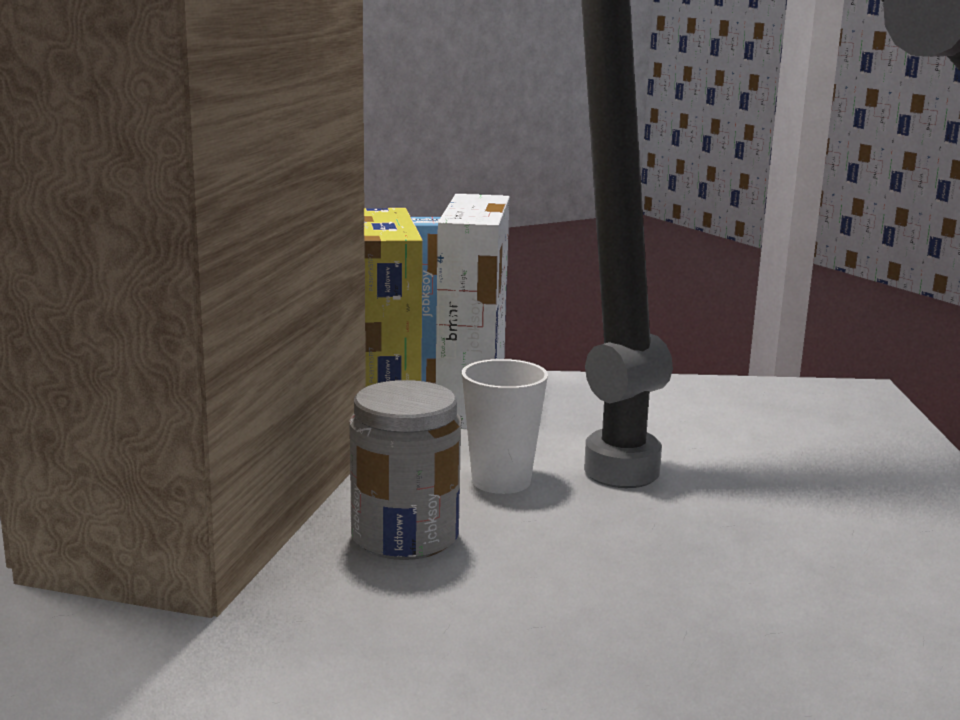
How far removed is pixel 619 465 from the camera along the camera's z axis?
1.055 meters

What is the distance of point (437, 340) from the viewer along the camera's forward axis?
1.164m

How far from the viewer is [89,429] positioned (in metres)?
0.815

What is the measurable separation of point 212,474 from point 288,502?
0.145 meters

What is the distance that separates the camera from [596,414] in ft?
4.070

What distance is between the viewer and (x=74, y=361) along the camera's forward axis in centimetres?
80.1

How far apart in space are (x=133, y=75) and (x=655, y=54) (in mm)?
4827

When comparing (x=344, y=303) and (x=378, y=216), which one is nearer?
(x=344, y=303)

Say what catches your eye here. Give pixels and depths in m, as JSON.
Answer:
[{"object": "cup", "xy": [503, 422], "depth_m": 1.017}]

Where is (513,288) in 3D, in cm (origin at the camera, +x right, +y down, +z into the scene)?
(12.0, -25.7, 419.6)

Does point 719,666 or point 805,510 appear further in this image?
point 805,510

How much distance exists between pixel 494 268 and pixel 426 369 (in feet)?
0.680

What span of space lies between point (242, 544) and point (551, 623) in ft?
0.771

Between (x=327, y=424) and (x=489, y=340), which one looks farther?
(x=489, y=340)

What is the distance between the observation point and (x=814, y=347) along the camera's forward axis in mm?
3616

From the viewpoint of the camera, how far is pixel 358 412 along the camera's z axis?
2.973ft

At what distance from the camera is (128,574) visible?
0.845 meters

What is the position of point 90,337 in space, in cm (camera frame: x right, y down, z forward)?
(-26.4, -1.5, 79.2)
